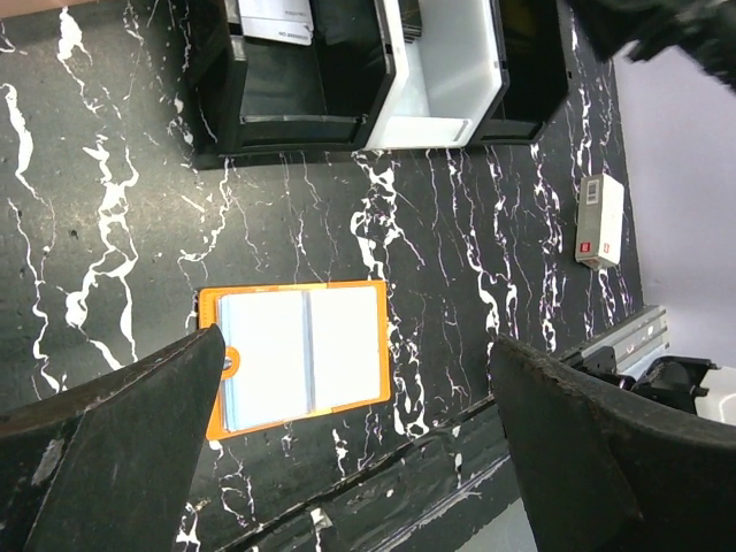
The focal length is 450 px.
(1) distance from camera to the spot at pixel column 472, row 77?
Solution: 39.1cm
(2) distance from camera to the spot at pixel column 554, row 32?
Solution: 44.4cm
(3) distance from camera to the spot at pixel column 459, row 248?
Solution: 45.9cm
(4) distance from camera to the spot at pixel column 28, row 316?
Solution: 24.9cm
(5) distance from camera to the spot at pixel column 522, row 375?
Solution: 11.7cm
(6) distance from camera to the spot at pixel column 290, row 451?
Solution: 34.2cm
